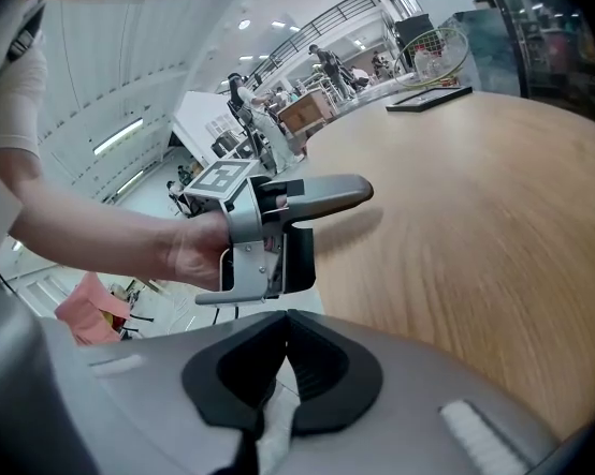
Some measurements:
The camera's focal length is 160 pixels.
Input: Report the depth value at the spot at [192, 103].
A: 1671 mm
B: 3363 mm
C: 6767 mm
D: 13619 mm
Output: B
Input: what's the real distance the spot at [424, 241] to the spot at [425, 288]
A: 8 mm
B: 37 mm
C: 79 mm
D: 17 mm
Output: B
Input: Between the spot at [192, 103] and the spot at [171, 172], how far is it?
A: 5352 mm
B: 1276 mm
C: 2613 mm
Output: C
